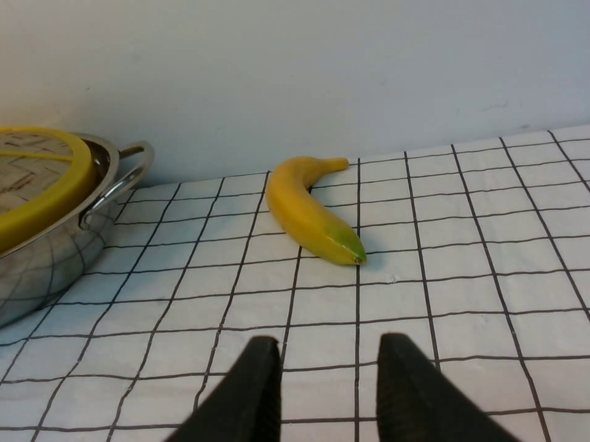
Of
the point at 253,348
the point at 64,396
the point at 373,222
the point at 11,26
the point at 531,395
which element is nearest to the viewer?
the point at 253,348

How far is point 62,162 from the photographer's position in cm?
46.7

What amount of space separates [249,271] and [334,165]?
0.528 feet

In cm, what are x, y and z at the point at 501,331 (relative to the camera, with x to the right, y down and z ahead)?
(12.5, 6.7, 33.3)

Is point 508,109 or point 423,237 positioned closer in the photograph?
point 423,237

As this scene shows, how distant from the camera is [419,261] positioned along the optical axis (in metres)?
0.405

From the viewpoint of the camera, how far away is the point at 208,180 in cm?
58.8

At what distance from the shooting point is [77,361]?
0.381 m

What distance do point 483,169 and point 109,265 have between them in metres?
0.340

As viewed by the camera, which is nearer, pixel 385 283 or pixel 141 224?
pixel 385 283

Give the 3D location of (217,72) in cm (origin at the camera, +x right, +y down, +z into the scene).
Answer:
(-7.2, -13.8, 52.1)

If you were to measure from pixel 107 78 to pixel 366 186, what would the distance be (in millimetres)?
262

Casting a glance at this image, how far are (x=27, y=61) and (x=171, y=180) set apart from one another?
0.562 feet

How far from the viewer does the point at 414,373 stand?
0.313 feet

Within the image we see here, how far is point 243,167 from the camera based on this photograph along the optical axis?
0.583m

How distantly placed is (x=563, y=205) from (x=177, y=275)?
12.14 inches

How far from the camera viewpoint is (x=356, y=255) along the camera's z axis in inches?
15.79

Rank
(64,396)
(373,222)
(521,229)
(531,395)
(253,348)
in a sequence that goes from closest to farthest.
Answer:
(253,348) → (531,395) → (64,396) → (521,229) → (373,222)

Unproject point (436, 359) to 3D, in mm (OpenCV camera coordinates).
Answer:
(83, 81, 325)

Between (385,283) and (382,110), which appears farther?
(382,110)

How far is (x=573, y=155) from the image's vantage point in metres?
0.495

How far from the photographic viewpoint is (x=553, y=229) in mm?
409

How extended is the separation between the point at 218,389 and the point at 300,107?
47.1cm
